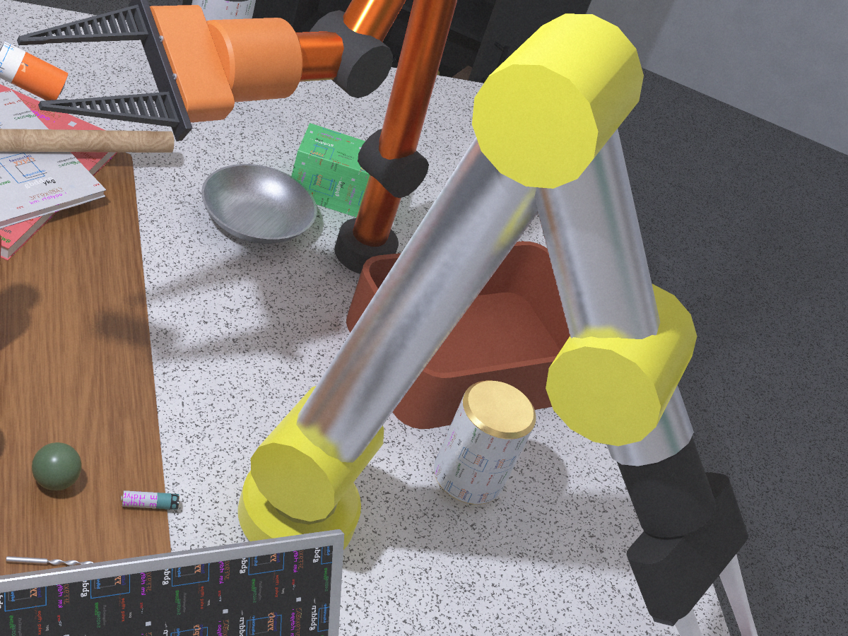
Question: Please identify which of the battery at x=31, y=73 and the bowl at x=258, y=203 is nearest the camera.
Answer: the battery

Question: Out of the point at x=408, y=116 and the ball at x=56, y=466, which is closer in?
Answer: the ball at x=56, y=466

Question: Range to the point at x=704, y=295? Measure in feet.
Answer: 10.1 ft

